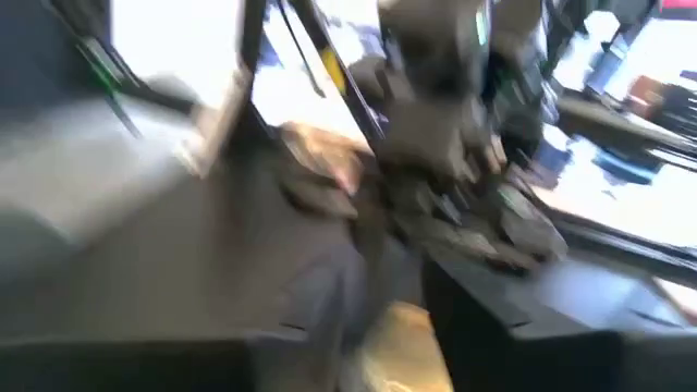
the can @ [398, 348] depth (cm) = 25.4
horizontal and vertical fingertip correction for the can @ [398, 348] (cm; count right and up as positive) = +2.1, -13.6
